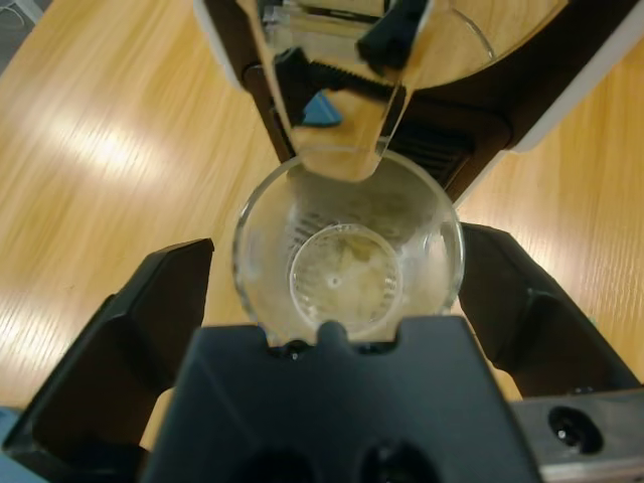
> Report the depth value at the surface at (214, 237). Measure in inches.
approximately 8.4 in
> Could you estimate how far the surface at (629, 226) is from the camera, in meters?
approximately 0.195 m
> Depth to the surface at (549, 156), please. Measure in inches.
approximately 8.3 in
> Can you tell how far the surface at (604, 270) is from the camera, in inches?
approximately 7.5 in
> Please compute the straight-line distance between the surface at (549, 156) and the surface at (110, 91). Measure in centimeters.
approximately 35.2 cm
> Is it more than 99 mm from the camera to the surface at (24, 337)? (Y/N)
Y
